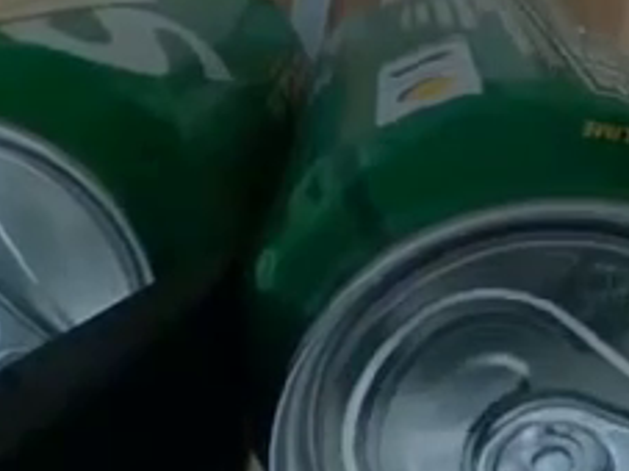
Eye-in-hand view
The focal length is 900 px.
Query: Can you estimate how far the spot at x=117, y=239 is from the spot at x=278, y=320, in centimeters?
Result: 3.2
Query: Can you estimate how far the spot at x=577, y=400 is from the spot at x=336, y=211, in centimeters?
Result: 2.9
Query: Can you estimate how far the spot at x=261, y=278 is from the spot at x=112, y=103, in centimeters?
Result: 4.2
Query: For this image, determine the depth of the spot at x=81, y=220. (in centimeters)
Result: 11.5
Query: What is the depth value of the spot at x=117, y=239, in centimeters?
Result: 11.5
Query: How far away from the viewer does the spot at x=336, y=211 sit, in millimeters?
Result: 89
